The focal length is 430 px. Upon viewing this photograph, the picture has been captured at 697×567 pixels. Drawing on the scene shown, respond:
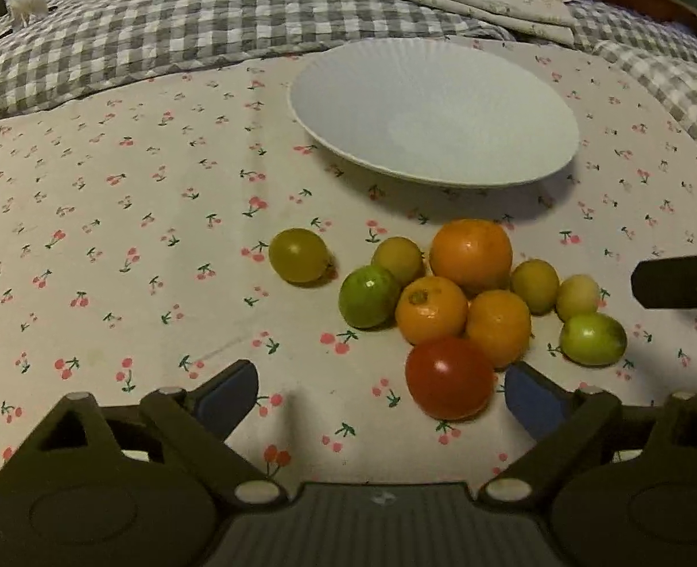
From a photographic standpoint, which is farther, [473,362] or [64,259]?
[64,259]

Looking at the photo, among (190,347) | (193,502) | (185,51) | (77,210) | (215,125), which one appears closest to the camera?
(193,502)

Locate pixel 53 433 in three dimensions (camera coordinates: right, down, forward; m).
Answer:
(-0.065, 0.033, 0.073)

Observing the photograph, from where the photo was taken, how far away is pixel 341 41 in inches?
15.26

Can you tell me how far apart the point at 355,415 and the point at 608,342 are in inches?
5.06

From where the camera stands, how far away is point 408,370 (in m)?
0.176

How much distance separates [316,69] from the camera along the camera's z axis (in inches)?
12.05

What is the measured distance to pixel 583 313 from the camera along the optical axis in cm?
19.4

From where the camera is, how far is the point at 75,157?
0.306 metres

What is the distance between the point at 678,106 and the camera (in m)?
0.317

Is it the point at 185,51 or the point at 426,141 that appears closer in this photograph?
the point at 426,141

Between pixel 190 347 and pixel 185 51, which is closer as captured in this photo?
pixel 190 347

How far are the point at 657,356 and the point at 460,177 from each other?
0.163 m

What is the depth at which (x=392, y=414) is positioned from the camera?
184mm

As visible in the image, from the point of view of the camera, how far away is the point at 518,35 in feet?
1.399

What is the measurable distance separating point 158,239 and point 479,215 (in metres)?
0.203

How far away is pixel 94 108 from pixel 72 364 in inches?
11.45

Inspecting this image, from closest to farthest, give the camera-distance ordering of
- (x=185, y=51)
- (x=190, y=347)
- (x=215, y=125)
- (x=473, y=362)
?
(x=473, y=362) → (x=190, y=347) → (x=215, y=125) → (x=185, y=51)

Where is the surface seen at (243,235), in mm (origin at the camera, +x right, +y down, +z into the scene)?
(-63, -28, 250)

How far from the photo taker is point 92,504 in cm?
5.3

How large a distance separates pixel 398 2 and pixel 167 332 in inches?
16.70

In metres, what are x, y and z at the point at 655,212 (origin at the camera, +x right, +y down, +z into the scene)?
(0.234, -0.052, 0.262)

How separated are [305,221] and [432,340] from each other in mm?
118
